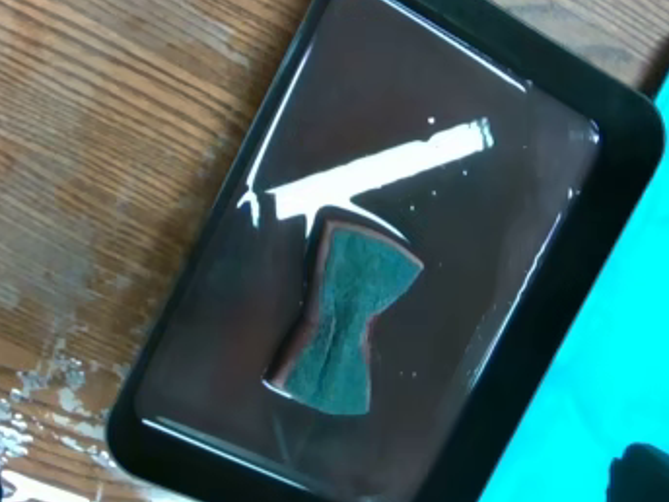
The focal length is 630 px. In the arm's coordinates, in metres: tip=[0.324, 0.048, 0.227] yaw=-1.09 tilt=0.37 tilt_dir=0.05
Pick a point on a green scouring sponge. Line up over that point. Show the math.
Green scouring sponge: at (366, 273)
Spot straight below the gripper: (231, 259)
Offset right in the picture ~ 0.063 m
Offset up in the picture ~ -0.004 m
Picture right, in the arm's axes = (cos(yaw), sin(yaw)) = (cos(-1.09), sin(-1.09)) = (0.462, -0.887)
Picture up, in the arm's axes = (-sin(yaw), cos(yaw)) = (0.887, 0.462)
Move = offset right * picture right + offset up * picture up = 0.063 * (0.462, -0.887) + (-0.004) * (0.887, 0.462) = (0.026, -0.058) m
Target = tip + move = (0.324, 0.048) + (0.026, -0.058) = (0.350, -0.010) m
Distance to move = sqrt(0.026**2 + (-0.058)**2) = 0.064 m
Lined up before the move (within 0.02 m)? 0.064 >= 0.02, so no
